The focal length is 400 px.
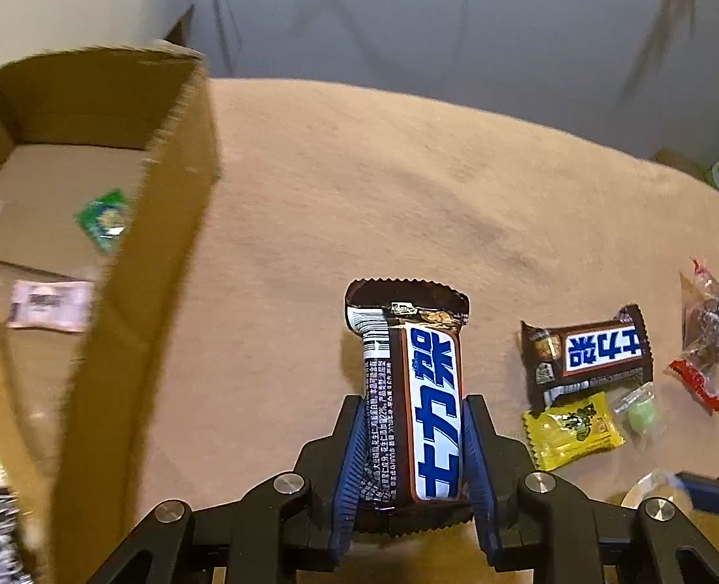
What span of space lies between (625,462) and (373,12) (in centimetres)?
66.4

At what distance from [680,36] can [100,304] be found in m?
0.858

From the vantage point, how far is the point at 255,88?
21.9 centimetres

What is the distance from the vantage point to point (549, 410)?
0.500 feet

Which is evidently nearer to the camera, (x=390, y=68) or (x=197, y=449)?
(x=197, y=449)

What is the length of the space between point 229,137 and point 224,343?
0.375ft

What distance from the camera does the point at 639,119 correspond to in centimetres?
64.4

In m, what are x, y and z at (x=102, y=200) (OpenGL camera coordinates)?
(-0.129, 0.046, -0.166)

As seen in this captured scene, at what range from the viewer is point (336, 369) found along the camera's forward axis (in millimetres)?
158

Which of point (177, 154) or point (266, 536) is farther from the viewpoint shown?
point (177, 154)

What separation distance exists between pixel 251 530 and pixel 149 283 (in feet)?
0.315

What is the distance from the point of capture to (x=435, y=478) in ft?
0.336

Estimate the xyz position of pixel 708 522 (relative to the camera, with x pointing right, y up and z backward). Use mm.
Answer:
(189, -129, -130)

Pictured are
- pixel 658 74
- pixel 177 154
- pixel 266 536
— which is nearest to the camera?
pixel 266 536

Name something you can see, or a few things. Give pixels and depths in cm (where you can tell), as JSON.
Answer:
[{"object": "cardboard box", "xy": [96, 183], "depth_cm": 17.6}, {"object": "pale wrapper", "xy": [49, 304]}, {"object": "green packet", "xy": [103, 216], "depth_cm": 16.2}, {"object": "tan table", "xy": [422, 183], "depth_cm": 20.3}, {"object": "chocolate bar", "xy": [416, 392], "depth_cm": 11.2}]

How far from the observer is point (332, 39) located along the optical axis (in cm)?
58.2

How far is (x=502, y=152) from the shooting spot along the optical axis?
22.3 centimetres

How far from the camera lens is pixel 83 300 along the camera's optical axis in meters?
0.152
